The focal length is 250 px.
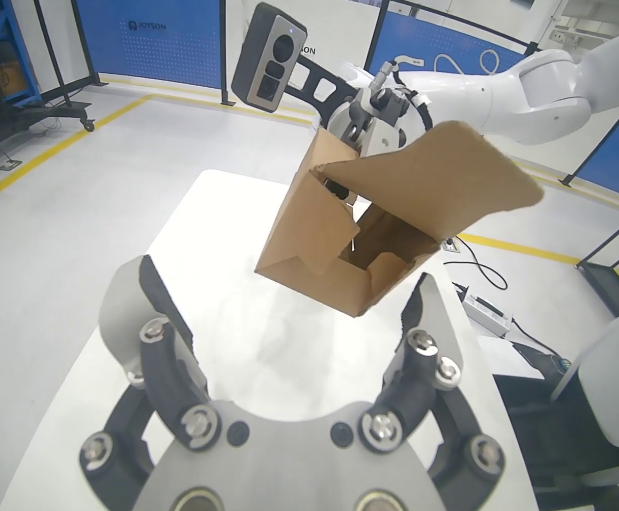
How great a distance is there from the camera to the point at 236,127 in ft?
7.638

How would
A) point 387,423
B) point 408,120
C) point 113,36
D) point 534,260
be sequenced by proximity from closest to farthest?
point 387,423
point 408,120
point 534,260
point 113,36

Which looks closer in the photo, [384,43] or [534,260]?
[534,260]

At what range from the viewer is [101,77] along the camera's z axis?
8.264 ft

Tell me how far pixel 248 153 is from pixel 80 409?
2.066 meters

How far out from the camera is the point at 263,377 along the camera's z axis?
12.01 inches

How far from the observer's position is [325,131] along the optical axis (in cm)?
16.7

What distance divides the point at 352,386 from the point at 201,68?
3293 mm

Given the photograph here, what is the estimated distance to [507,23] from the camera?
2.476 metres

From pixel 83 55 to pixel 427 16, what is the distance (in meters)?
3.557

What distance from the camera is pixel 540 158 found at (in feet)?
9.533

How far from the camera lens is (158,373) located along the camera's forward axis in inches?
2.40

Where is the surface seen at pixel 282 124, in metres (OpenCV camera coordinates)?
(-0.290, -1.400, 2.594)

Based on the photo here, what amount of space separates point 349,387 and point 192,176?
1724mm

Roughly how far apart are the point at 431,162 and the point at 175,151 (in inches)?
86.03

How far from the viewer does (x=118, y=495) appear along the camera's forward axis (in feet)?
0.156

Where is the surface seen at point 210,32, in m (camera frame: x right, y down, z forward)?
(-0.957, -2.186, 2.256)

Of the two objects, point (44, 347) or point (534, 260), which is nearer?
point (44, 347)

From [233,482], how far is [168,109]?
3.116 m

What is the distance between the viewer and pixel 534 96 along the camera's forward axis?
1.009 ft

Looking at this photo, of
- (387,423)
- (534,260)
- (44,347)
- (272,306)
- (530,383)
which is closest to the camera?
(387,423)

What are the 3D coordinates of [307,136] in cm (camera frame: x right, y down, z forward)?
(-2.3, -119.6, 246.5)

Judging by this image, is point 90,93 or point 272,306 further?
point 90,93
